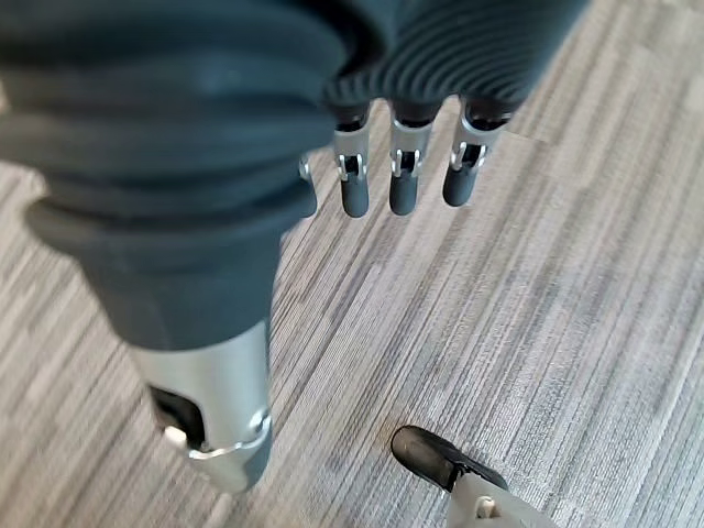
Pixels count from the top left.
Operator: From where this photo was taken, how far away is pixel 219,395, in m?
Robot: Approximately 0.064 m.
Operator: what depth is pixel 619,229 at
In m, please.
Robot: I'd say 0.602 m.
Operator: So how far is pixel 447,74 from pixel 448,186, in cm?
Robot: Around 14.1 cm.
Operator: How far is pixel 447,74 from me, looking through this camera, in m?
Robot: About 0.059 m from the camera.
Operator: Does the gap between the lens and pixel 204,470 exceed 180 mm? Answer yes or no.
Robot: No.
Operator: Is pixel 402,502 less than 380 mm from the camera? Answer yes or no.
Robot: No.
